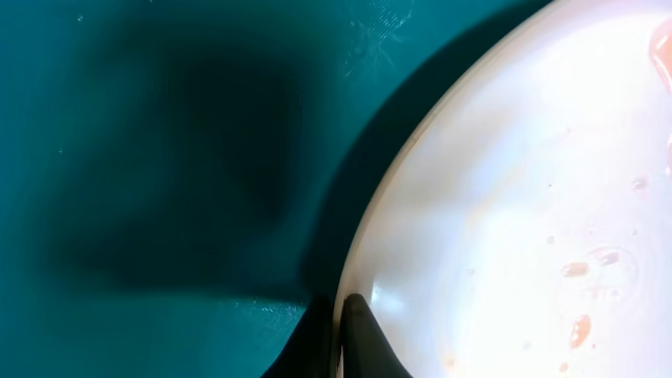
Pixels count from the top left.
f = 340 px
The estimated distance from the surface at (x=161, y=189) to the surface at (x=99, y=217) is 17 millimetres.
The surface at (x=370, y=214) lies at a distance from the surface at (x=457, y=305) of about 43 millimetres.
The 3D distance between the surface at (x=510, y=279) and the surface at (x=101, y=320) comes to 121 millimetres.
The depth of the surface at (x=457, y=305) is 107 millimetres.
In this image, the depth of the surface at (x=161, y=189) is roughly 84 millimetres.
